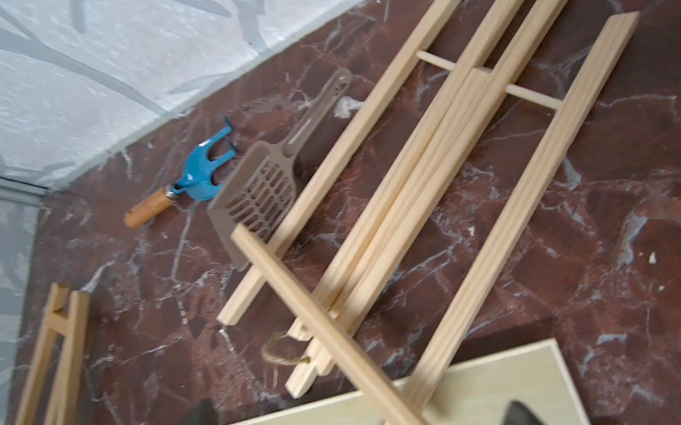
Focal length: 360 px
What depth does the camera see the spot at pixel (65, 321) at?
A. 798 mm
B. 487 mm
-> B.
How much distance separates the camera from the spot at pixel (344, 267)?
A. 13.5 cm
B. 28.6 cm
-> B.
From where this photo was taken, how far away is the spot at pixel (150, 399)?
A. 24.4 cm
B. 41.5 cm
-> B.
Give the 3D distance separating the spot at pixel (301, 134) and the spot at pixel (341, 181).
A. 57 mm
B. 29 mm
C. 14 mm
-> A.
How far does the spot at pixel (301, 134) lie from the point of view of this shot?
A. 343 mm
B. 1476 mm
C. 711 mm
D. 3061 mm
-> A.
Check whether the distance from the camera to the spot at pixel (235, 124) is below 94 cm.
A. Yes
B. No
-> A.
